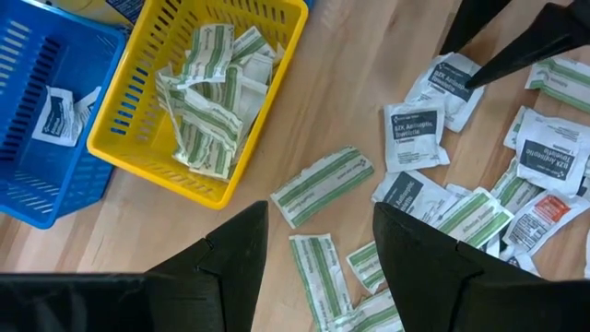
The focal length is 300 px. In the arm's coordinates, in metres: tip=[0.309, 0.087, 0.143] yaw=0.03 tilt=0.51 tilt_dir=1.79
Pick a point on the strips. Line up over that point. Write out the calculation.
Strips: pixel (322, 183)
Spot straight below the gripper: (327, 217)
Offset right in the picture ≈ -0.004 m
Offset up in the picture ≈ 0.028 m
Picture right, in the arm's axes = (cos(yaw), sin(yaw)) = (cos(0.03), sin(0.03)) = (1.000, 0.030)
Picture up, in the arm's axes = (-sin(yaw), cos(yaw)) = (-0.030, 1.000)
Move = offset right × picture right + offset up × picture up = -0.004 × (1.000, 0.030) + 0.028 × (-0.030, 1.000) = (-0.005, 0.028) m
Target = tip + move = (0.309, 0.087) + (-0.005, 0.028) = (0.304, 0.115) m
Distance to move = √((-0.005)² + 0.028²) = 0.028 m
Already lined up (within 0.02 m)? 0.028 ≥ 0.02, so no
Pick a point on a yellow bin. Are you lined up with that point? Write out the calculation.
Yellow bin: pixel (276, 83)
Spot straight below the gripper: (327, 217)
Offset right in the picture ≈ -0.032 m
Offset up in the picture ≈ 0.089 m
Picture right, in the arm's axes = (cos(yaw), sin(yaw)) = (cos(0.03), sin(0.03)) = (1.000, 0.030)
Picture up, in the arm's axes = (-sin(yaw), cos(yaw)) = (-0.030, 1.000)
Move = offset right × picture right + offset up × picture up = -0.032 × (1.000, 0.030) + 0.089 × (-0.030, 1.000) = (-0.035, 0.088) m
Target = tip + move = (0.309, 0.087) + (-0.035, 0.088) = (0.274, 0.175) m
Distance to move = √((-0.035)² + 0.088²) = 0.095 m
Lined up (within 0.02 m)? 0.095 ≥ 0.02, so no
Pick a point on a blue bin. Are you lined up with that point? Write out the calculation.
Blue bin: pixel (38, 184)
Spot straight below the gripper: (327, 217)
Offset right in the picture ≈ -0.252 m
Offset up in the picture ≈ 0.028 m
Picture right, in the arm's axes = (cos(yaw), sin(yaw)) = (cos(0.03), sin(0.03)) = (1.000, 0.030)
Picture up, in the arm's axes = (-sin(yaw), cos(yaw)) = (-0.030, 1.000)
Move = offset right × picture right + offset up × picture up = -0.252 × (1.000, 0.030) + 0.028 × (-0.030, 1.000) = (-0.253, 0.020) m
Target = tip + move = (0.309, 0.087) + (-0.253, 0.020) = (0.056, 0.107) m
Distance to move = √((-0.253)² + 0.020²) = 0.254 m
Lined up (within 0.02 m)? 0.254 ≥ 0.02, so no
